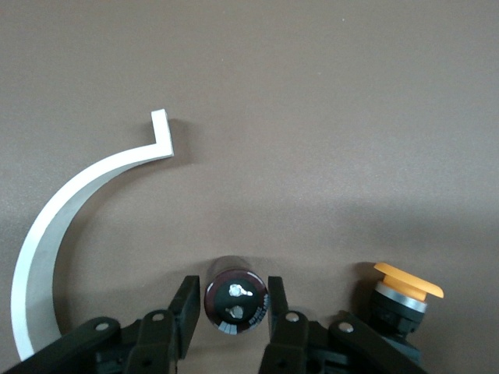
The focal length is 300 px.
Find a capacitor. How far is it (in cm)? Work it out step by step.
Pixel: (236, 295)
Opposite edges: (204, 295), (267, 295)
Span in the image = 267 - 204 = 63 px
Physical span ≈ 2.9 cm
Distance from the camera = focal length * physical span / span in the image = 300 * 2.9 / 63 = 13.8 cm
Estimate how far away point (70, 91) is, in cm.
17.7
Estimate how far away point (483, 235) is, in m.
0.205
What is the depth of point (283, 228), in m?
0.187
